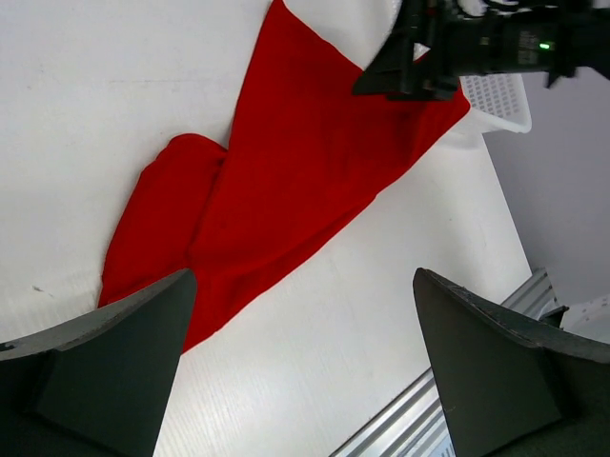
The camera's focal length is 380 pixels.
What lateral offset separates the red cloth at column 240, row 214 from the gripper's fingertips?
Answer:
Left 7.0 centimeters
